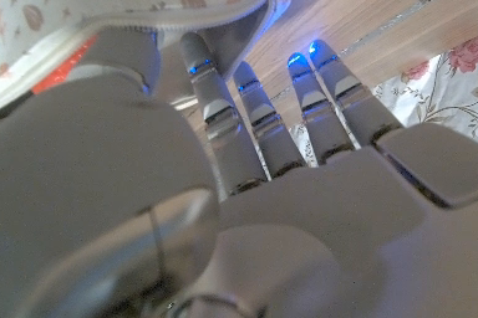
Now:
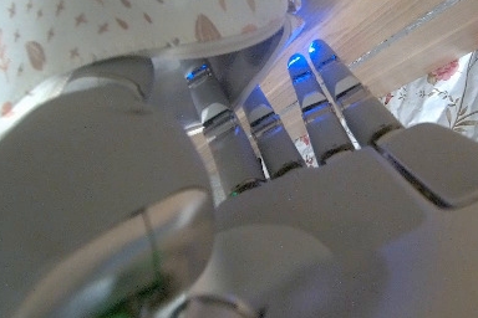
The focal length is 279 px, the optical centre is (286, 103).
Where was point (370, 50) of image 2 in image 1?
[347, 47]
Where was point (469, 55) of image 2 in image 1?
[438, 57]
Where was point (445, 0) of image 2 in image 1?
[412, 5]
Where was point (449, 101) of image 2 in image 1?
[420, 99]
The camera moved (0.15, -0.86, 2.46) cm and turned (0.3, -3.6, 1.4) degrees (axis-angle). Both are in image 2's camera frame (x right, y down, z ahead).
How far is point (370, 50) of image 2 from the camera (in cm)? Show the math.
In image 1: (347, 47)
Lens distortion: small
With the camera's turn undone = (347, 47) rotated by (-0.3, 3.6, -1.4) degrees = (364, 46)
Parallax in x = 364 - 370 = -6 px, too small to triangulate
Depth ≈ 28.8 cm
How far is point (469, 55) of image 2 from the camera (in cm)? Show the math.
In image 1: (438, 57)
Lens distortion: small
With the camera's turn undone = (438, 57) rotated by (-0.3, 3.6, -1.4) degrees = (460, 53)
Parallax in x = 460 - 469 = -9 px, too small to triangulate
Depth ≈ 46.2 cm
